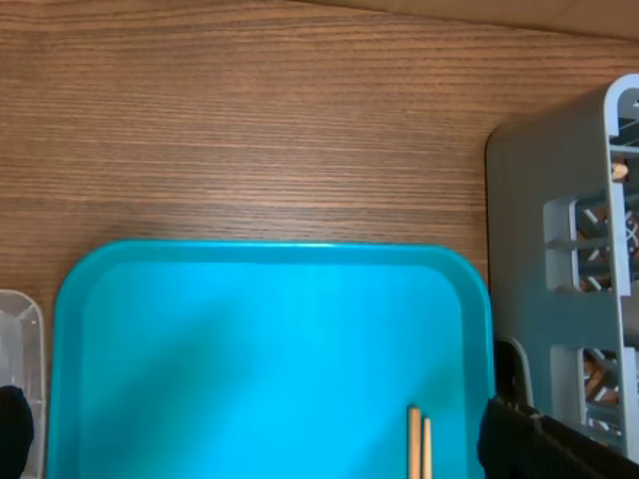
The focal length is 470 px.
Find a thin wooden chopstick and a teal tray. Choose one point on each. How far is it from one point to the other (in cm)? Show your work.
Thin wooden chopstick: pixel (416, 411), depth ≈ 33.4 cm
Teal tray: pixel (250, 353), depth ≈ 32.4 cm
Gap across the image ≈ 12.5 cm
Depth gap = 33.4 - 32.4 = 1.0 cm
Distance = √(gap across the image² + depth gap²) = √(12.5² + 1.0²) = 12.5 cm
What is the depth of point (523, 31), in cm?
39.6
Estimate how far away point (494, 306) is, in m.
0.357
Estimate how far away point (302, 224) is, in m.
0.343
